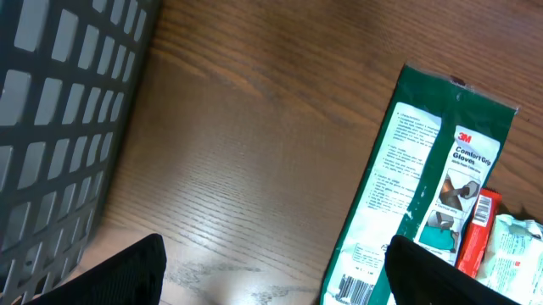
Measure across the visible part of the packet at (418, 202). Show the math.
Physical span ≈ 12.1 cm
Opposite edges: (360, 181), (465, 220)
Apparent span = √((465 − 360)² + (220 − 181)²) = 112 px
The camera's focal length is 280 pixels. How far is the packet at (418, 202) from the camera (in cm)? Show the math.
Distance from the camera = focal length × physical span / apparent span = 280 × 12.1 / 112 = 30.2 cm
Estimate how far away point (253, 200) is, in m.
0.301
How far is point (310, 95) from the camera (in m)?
0.293
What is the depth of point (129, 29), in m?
0.213
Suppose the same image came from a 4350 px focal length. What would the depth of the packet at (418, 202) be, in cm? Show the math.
Distance from the camera = focal length × physical span / apparent span = 4350 × 12.1 / 112 = 470.0 cm
